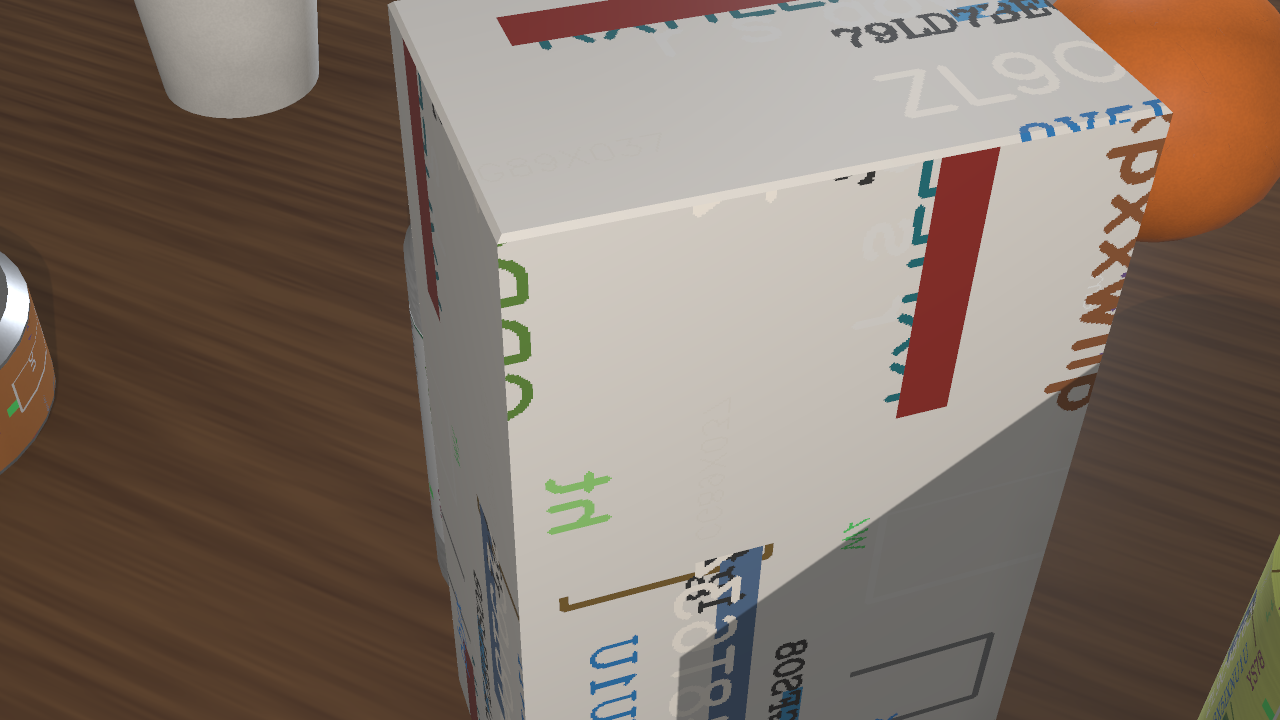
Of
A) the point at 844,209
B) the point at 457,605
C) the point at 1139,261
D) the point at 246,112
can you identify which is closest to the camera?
the point at 844,209

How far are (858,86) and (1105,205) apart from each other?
38mm

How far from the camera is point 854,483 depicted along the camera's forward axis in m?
0.228

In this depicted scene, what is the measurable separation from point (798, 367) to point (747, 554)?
0.037 m

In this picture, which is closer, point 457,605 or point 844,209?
point 844,209

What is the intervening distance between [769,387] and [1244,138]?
24.9cm

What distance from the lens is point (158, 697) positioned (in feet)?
1.058

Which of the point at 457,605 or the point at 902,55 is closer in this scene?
the point at 902,55

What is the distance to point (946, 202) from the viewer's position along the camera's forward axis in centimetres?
19.7

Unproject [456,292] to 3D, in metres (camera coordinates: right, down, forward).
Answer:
(-0.026, -0.010, 0.214)

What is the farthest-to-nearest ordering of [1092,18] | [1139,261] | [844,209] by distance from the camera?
[1139,261]
[1092,18]
[844,209]

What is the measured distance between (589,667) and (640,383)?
0.193 feet

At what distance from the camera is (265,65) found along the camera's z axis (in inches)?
19.01

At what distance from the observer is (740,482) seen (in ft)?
0.719

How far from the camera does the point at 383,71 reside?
51.7 cm

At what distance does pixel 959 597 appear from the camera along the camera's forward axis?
25.9 centimetres

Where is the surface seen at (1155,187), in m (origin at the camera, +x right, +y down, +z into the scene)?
(0.140, -0.047, 0.409)

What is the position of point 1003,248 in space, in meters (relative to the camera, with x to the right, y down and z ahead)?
(0.050, -0.015, 0.206)

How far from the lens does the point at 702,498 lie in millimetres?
219

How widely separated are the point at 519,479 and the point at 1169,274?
0.964 feet

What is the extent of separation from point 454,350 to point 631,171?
2.13 inches

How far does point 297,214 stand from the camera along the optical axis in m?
0.454
